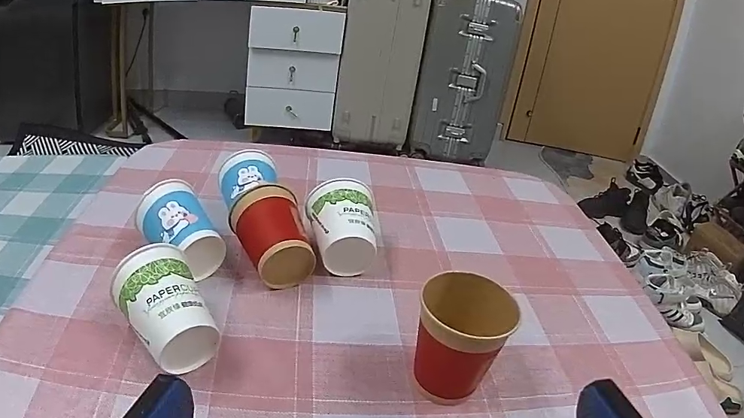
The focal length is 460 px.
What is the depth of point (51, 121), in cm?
155.2
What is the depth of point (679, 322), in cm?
117.9
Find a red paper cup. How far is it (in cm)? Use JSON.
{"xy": [469, 314], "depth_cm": 35.9}
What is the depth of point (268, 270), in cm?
41.0
